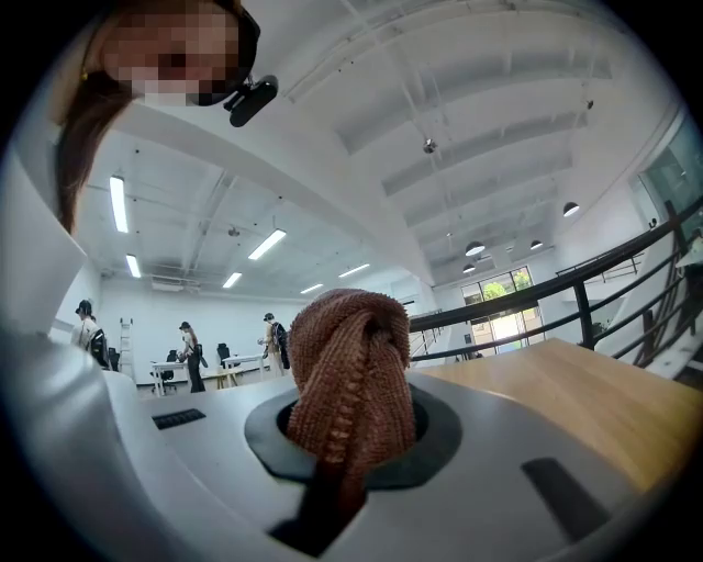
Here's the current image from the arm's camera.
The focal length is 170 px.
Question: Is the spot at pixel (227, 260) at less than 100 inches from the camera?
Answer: No.

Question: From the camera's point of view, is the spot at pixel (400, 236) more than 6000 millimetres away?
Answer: No.

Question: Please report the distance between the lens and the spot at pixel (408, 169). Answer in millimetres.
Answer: 3100 millimetres.

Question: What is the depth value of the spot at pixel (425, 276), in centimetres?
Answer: 566.8 centimetres.

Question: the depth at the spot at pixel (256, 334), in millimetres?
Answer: 6311 millimetres.

